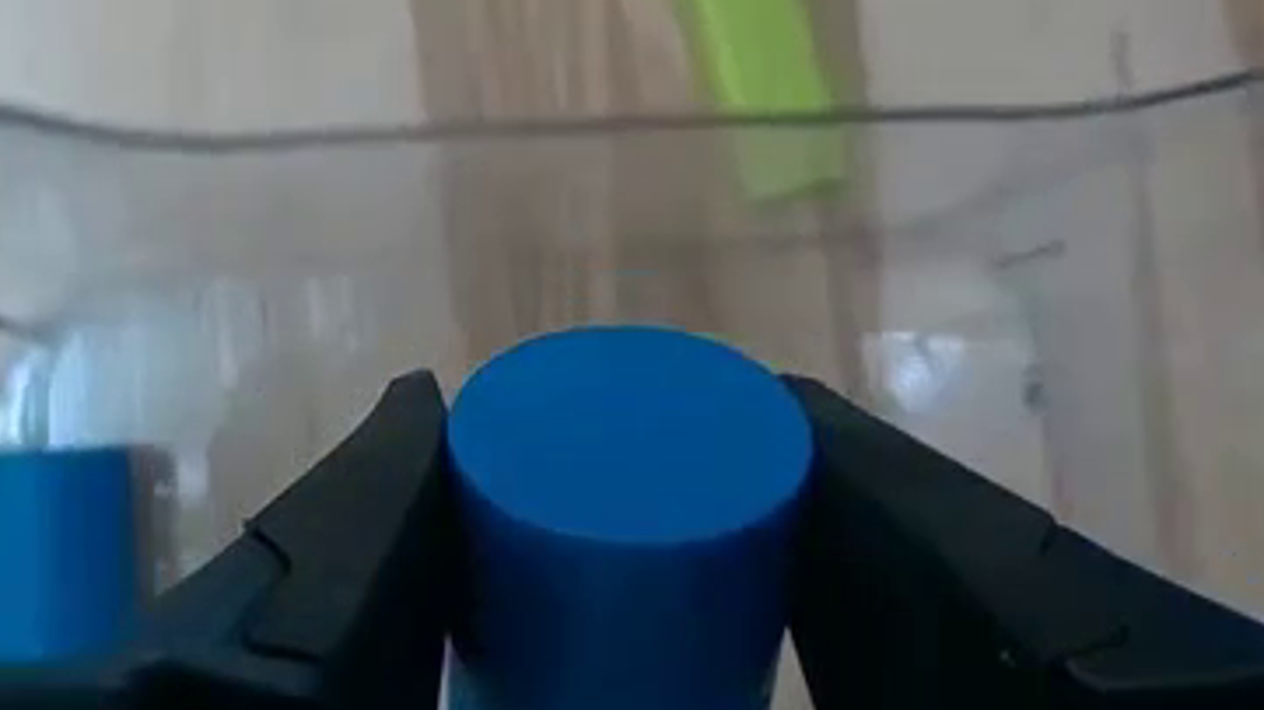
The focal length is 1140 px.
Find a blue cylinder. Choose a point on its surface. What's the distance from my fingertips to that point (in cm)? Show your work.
Where the fingertips would meet: pixel (606, 443), depth ≈ 11.0 cm
Blue cylinder: pixel (621, 522), depth ≈ 8.2 cm
Forward = object depth - fingertip depth = 8.2 - 11.0 = -2.8 cm
Right of the fingertips ≈ -0.1 cm
Down from the fingertips ≈ 0.1 cm
Total distance = √(forward² + right² + down²) = √((-2.8)² + (-0.1)² + 0.1²) = 2.8 cm
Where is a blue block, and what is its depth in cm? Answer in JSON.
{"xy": [43, 550], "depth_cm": 18.8}
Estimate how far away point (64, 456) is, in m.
0.193
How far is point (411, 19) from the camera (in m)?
0.245
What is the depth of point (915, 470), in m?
0.084
